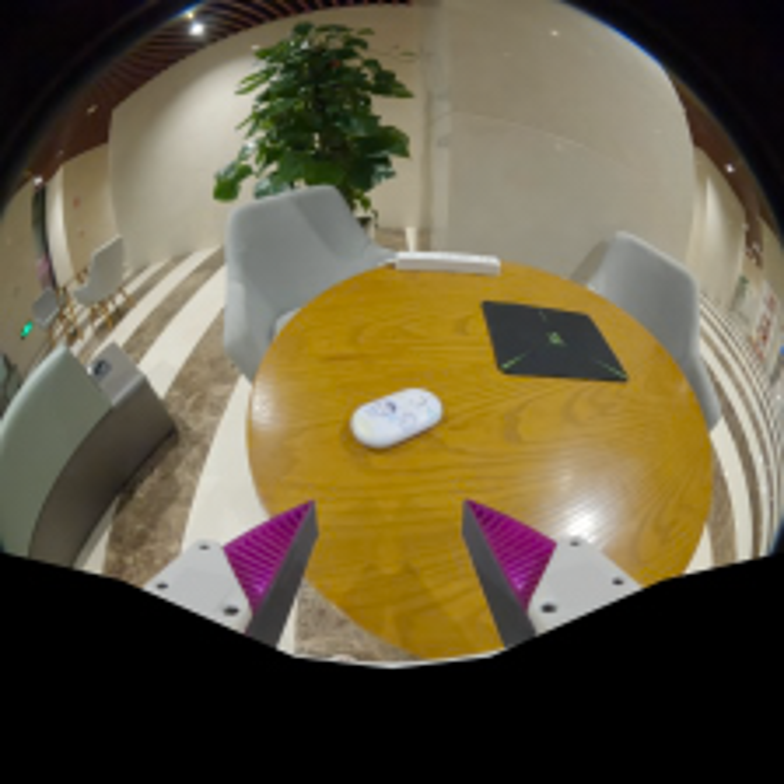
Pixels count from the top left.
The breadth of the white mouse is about 51mm.
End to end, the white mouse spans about 102mm.
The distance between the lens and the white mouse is 322mm.
